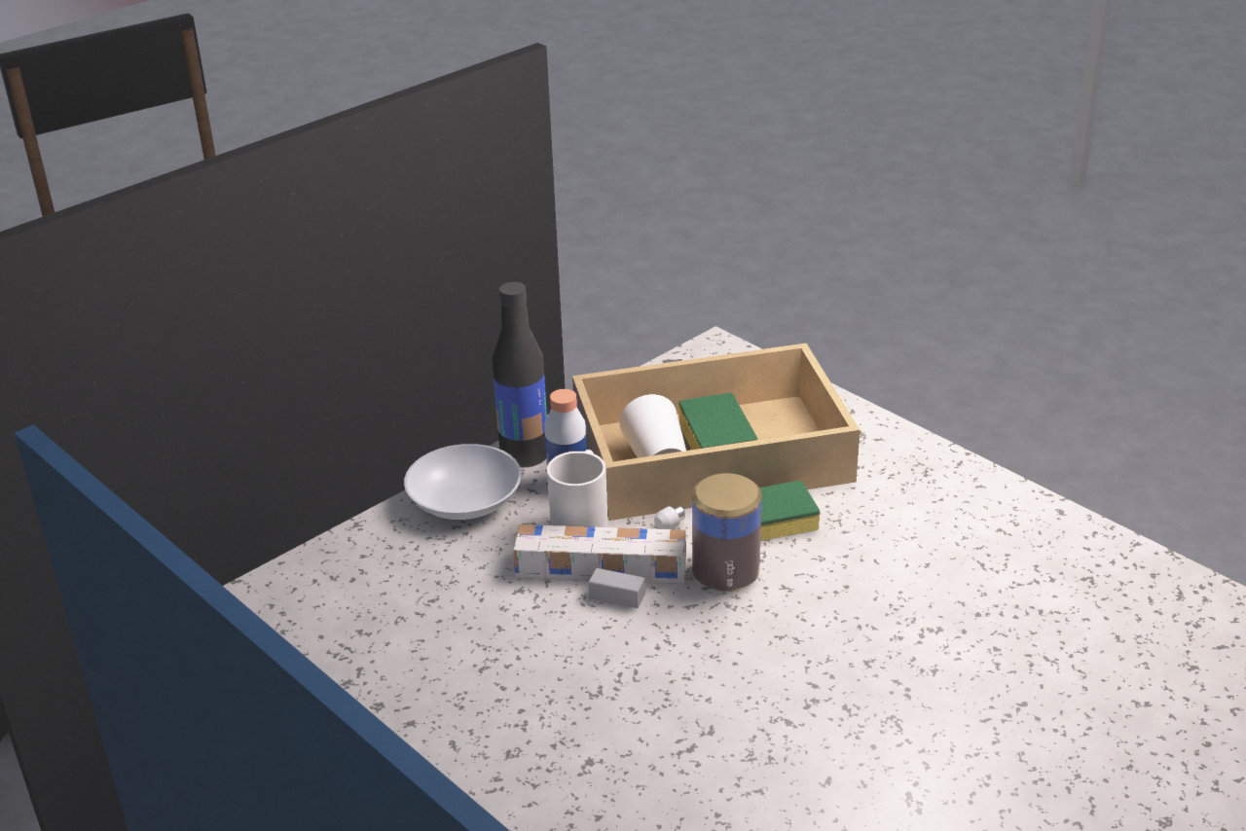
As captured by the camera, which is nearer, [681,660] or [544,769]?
[544,769]

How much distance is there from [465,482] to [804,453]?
40.2cm

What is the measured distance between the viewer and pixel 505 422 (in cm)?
190.6

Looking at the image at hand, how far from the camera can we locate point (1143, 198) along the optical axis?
4537mm

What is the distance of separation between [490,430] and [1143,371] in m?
1.941

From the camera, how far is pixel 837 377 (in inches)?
149.43

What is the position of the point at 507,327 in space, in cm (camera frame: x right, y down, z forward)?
(-13.3, -10.1, 184.5)

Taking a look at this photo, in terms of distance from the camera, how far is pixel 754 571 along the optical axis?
1.734 metres

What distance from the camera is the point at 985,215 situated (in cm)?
447.2

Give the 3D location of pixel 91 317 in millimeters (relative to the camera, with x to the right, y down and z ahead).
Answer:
(-634, -117, 1913)

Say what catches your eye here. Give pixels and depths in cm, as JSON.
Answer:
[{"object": "sponge", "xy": [714, 421], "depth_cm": 193.7}, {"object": "block", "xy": [616, 588], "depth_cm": 170.7}]

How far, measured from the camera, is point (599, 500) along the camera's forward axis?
1776 mm

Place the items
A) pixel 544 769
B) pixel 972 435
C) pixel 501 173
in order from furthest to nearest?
pixel 972 435 → pixel 501 173 → pixel 544 769

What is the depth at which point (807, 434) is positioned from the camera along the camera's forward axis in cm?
184.7

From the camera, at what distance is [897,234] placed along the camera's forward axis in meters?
4.388

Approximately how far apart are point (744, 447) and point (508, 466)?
28.3 cm

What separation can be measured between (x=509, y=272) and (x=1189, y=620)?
43.96 inches

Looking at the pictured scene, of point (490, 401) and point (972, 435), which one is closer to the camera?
point (490, 401)
